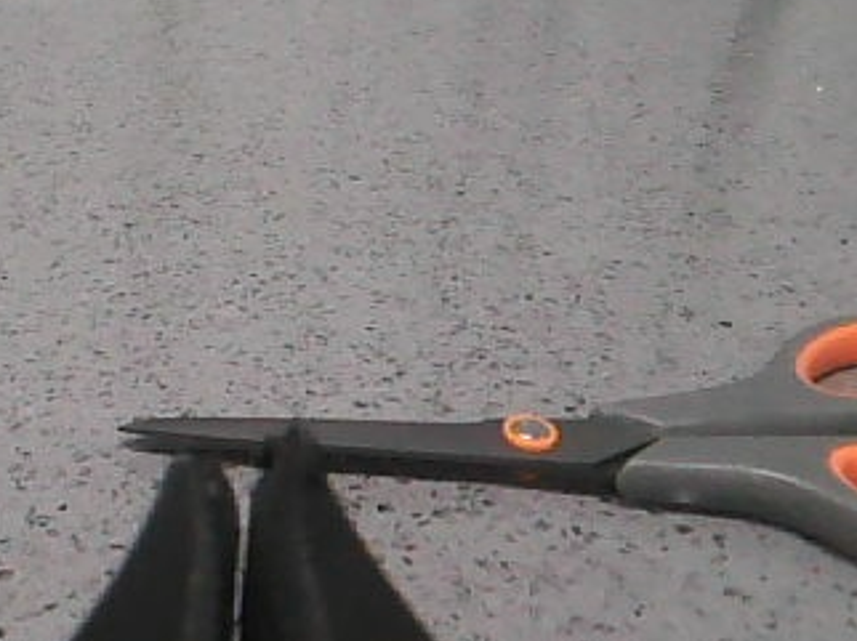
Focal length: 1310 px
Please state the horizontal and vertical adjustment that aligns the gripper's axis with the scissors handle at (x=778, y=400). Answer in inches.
Move 4.4 in right and 2.6 in down.
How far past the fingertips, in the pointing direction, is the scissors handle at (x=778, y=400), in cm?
14.1 cm along the approach axis.
